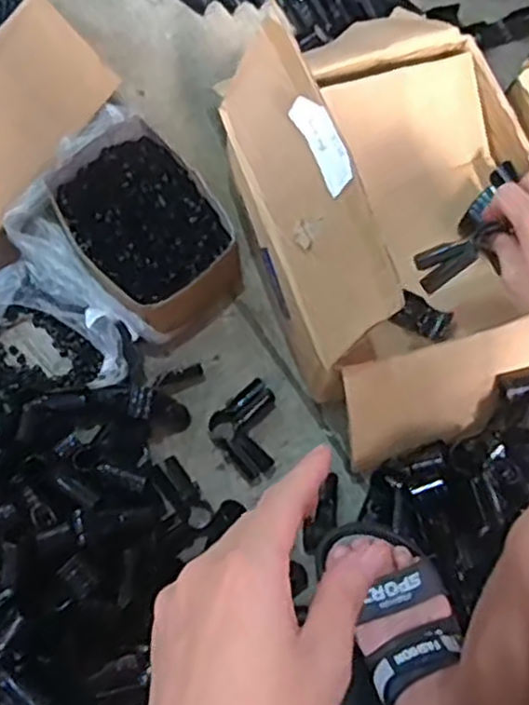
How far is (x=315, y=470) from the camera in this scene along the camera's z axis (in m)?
0.36

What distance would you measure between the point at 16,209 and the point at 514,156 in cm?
52.9

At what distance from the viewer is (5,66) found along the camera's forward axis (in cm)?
78.5

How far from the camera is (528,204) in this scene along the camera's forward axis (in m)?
0.59

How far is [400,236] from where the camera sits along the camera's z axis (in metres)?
0.78

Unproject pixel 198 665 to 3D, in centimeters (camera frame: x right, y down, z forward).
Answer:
(-2.7, 12.4, 28.9)

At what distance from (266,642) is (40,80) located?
2.313 ft

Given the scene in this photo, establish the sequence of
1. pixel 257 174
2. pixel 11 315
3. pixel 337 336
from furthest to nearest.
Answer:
pixel 11 315 → pixel 257 174 → pixel 337 336

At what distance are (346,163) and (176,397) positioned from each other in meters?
0.33

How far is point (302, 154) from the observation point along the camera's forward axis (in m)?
0.67

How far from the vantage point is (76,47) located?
0.83m

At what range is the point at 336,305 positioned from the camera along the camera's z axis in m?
0.66

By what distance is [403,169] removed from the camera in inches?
31.19

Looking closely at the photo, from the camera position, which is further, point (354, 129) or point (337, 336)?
point (354, 129)

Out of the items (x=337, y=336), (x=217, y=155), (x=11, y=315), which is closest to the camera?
(x=337, y=336)

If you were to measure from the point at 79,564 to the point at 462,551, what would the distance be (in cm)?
37.9

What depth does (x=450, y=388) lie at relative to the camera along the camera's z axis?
0.74 meters

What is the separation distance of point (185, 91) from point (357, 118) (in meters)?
0.27

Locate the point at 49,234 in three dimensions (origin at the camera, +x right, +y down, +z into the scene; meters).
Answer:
(-0.236, -0.129, 0.794)

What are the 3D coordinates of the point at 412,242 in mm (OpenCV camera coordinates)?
(150, -113, 782)

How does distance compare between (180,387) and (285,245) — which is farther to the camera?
(180,387)

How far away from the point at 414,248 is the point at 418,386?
15.2cm

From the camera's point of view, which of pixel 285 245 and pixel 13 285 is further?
pixel 13 285
